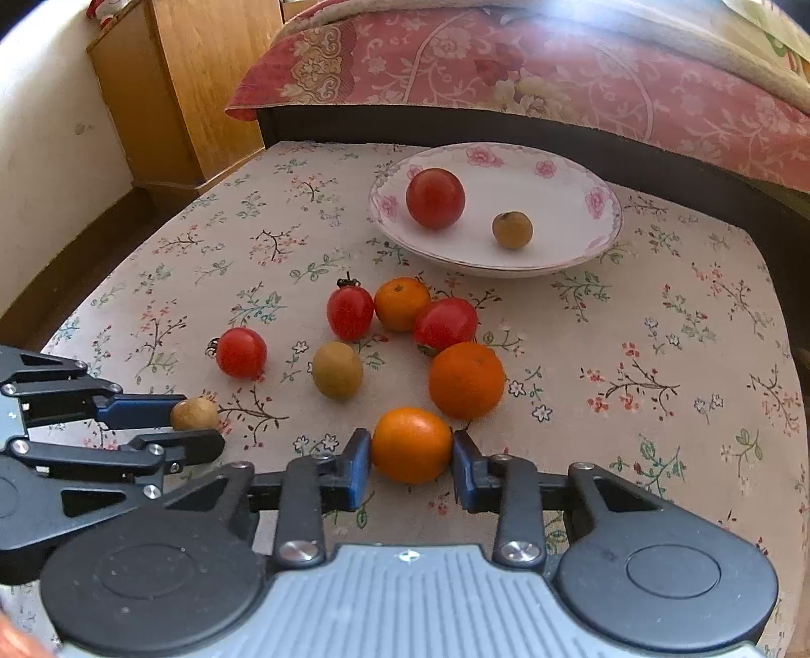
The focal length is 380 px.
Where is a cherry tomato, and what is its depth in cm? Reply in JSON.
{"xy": [350, 307], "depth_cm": 19.9}
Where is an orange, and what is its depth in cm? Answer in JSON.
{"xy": [411, 442], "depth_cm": 13.0}
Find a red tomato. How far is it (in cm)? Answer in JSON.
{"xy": [434, 197], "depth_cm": 23.7}
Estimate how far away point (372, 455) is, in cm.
13.7
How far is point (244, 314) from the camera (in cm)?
23.5
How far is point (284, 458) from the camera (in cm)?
17.1
